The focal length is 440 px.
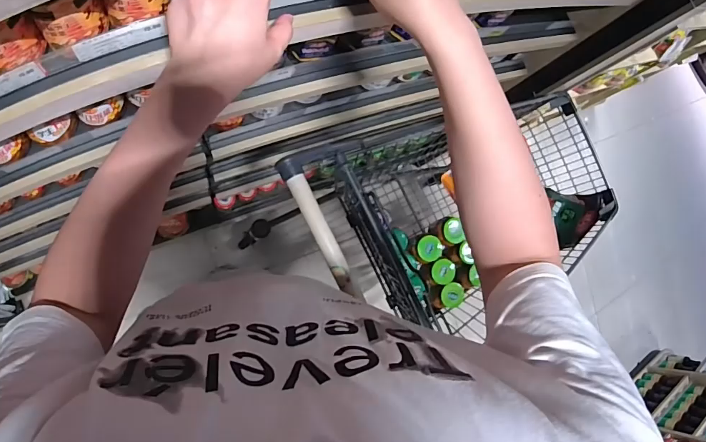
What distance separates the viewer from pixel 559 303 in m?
0.33

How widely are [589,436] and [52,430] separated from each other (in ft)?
0.96

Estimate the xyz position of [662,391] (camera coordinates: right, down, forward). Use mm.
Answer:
(1428, 750, 1516)

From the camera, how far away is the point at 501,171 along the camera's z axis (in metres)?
0.37

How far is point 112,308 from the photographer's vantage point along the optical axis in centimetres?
34.1

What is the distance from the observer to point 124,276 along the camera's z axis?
0.34 meters

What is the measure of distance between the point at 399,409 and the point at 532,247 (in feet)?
0.71

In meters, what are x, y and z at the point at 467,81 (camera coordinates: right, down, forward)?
(0.099, -0.117, 0.352)

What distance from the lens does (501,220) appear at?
1.248 ft

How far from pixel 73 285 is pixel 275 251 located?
112.4 cm

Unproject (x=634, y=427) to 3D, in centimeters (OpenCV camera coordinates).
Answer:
(17.6, 12.3, 20.6)

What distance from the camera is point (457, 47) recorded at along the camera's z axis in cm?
34.7

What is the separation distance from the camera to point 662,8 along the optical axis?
629mm

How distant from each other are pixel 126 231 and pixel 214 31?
0.557 feet

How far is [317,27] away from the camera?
42.2 centimetres

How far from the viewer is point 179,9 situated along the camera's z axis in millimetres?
299
